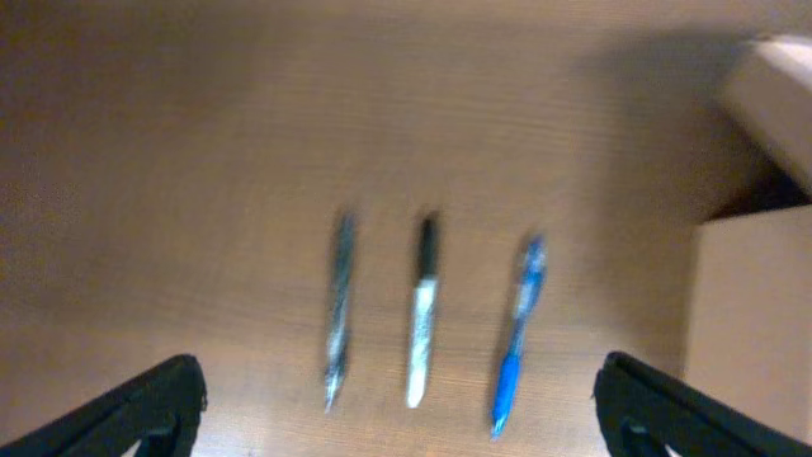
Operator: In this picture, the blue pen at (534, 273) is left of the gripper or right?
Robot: Right
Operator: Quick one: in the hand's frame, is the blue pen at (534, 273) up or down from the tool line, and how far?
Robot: 3.5 inches down
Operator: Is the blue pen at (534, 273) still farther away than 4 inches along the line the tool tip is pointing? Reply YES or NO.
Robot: YES
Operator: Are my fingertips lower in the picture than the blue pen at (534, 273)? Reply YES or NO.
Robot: YES
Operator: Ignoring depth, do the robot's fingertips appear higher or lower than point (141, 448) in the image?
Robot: Higher
